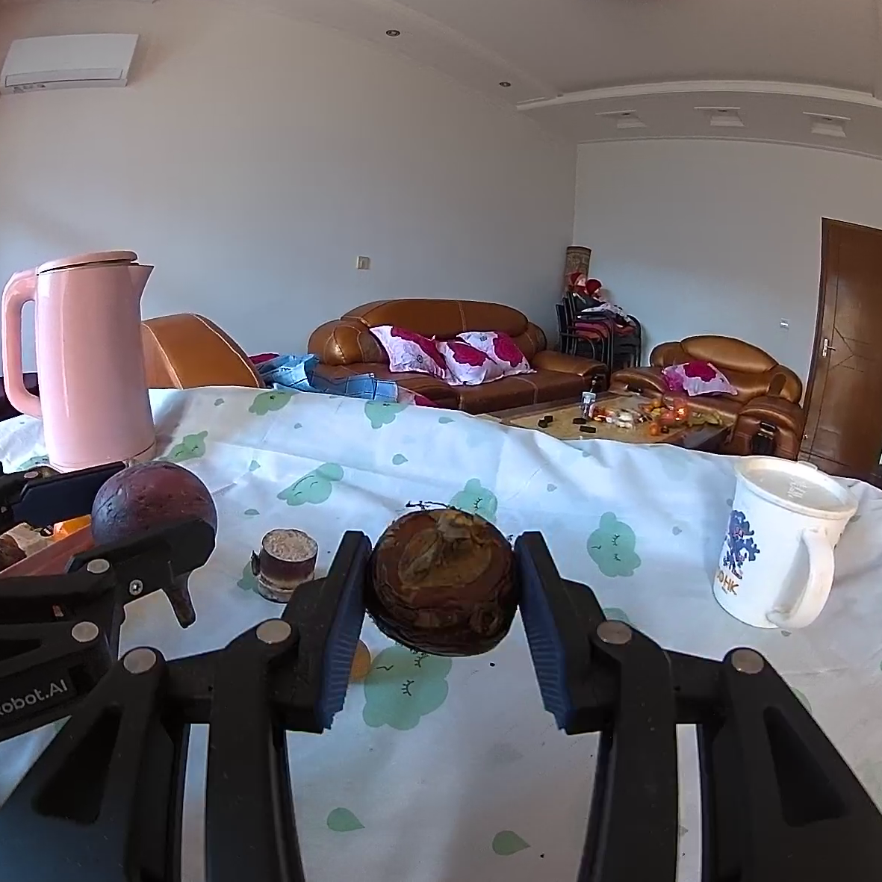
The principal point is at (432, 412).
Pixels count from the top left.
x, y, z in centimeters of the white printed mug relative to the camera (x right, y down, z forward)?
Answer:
20.7, 5.6, 21.0
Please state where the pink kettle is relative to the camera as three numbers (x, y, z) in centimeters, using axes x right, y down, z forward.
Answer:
-34.8, -2.4, 36.2
